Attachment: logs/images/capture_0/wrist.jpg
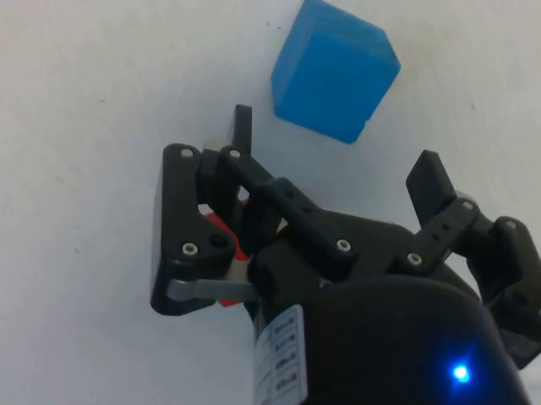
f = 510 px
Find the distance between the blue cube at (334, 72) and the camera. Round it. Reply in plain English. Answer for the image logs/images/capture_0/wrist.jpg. Its depth is about 25cm.
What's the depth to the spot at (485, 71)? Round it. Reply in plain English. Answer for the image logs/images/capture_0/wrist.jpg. It's about 31cm away.
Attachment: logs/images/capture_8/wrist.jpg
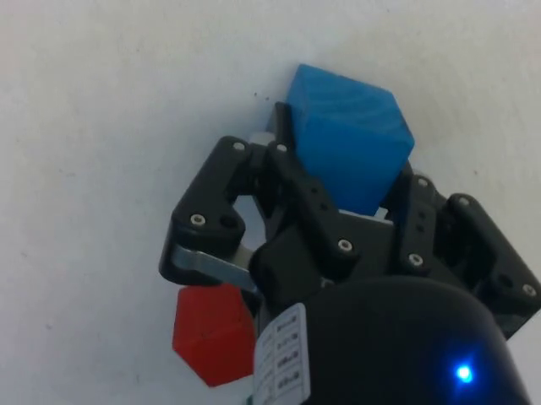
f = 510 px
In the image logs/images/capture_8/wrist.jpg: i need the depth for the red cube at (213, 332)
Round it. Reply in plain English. That's 31cm.
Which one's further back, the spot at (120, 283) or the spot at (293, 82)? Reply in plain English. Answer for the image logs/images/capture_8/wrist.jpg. That's the spot at (120, 283).
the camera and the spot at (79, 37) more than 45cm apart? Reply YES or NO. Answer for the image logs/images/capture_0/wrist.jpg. NO
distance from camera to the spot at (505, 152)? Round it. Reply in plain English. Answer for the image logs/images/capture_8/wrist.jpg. The depth is 30cm.
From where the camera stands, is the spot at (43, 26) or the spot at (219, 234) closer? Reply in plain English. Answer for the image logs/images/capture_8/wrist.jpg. The spot at (219, 234), by the look of it.
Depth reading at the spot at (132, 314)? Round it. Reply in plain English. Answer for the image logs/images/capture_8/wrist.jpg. Depth: 36cm.
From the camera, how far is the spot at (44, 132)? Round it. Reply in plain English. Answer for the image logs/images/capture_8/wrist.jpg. Maybe 27cm.
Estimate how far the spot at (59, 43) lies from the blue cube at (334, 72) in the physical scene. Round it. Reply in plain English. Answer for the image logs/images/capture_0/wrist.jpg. I'd say 16cm.
